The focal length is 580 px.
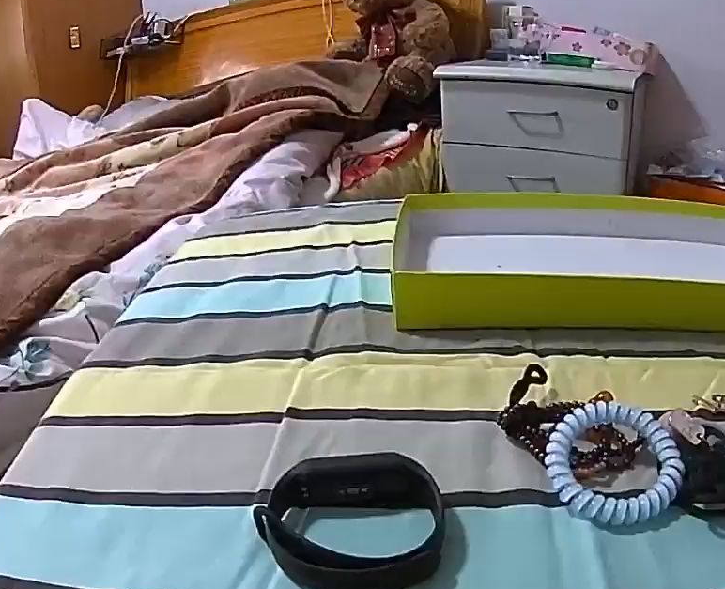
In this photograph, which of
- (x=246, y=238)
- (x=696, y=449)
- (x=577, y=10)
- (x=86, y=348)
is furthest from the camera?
(x=577, y=10)

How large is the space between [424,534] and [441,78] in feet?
3.579

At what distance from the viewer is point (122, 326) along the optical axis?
36.7cm

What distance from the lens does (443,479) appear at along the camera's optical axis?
211 mm

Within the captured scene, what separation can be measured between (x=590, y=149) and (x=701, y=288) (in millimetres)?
864

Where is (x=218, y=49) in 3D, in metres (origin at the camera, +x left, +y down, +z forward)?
(0.526, -0.891, 1.896)

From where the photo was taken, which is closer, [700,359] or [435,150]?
[700,359]

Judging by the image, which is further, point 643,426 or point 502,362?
point 502,362

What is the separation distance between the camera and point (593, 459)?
202 mm

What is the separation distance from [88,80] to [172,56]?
1.144 ft

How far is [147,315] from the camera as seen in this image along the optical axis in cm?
37.9

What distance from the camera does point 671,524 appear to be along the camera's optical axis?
175 millimetres

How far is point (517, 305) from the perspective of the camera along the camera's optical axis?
300 millimetres

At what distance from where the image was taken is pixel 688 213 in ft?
1.331

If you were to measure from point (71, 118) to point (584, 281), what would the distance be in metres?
2.010

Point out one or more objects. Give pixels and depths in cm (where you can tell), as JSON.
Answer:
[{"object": "white nightstand", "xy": [541, 131], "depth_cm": 109.1}, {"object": "black wristband", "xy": [353, 526], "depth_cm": 19.5}, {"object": "blue coil hair tie", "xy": [613, 460]}, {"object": "shallow lime-green box", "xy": [607, 301], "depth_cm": 29.1}]

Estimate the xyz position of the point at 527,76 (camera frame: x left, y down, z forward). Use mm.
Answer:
(-302, -443, 1053)

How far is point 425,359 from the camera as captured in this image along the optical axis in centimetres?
28.7
